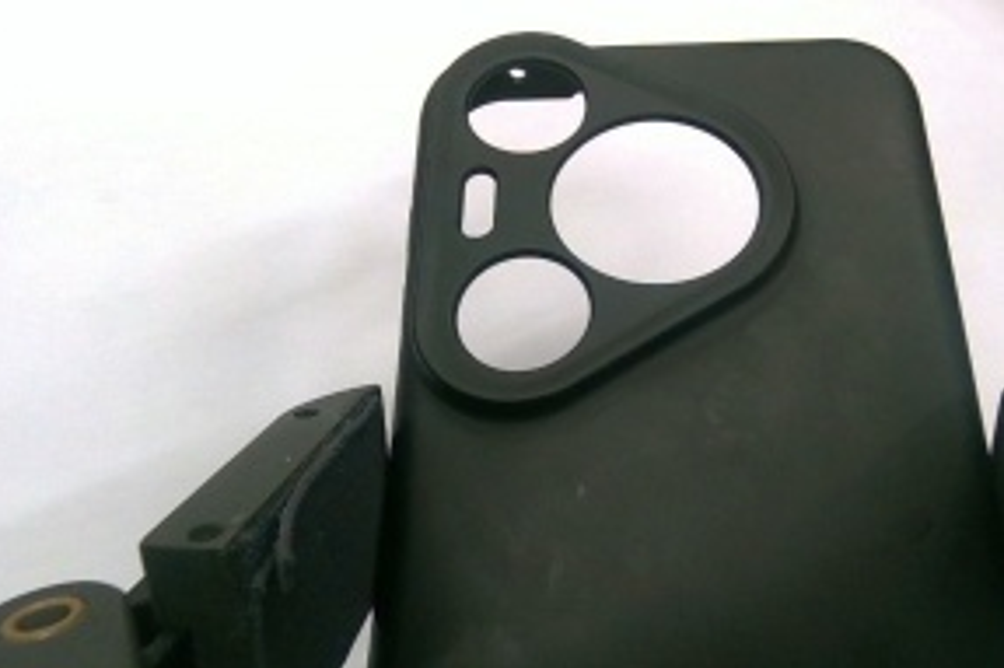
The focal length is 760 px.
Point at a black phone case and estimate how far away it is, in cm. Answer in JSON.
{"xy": [697, 648], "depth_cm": 7.8}
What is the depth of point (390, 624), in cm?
8.0
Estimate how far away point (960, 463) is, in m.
0.09
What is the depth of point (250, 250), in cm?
17.9
